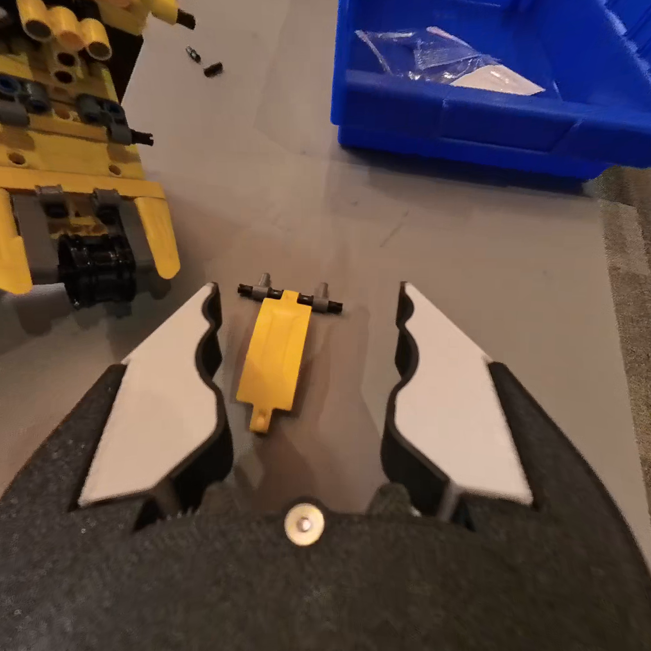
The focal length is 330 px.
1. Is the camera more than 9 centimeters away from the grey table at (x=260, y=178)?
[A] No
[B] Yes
B
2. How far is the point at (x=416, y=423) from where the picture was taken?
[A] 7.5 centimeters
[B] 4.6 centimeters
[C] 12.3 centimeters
A
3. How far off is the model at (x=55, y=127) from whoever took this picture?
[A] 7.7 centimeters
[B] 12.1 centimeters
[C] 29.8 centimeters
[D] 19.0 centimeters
B
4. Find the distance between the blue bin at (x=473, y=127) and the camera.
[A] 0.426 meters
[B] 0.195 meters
B
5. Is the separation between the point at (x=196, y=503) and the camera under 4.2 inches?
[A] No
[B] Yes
B
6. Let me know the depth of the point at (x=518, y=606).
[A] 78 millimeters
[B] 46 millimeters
B
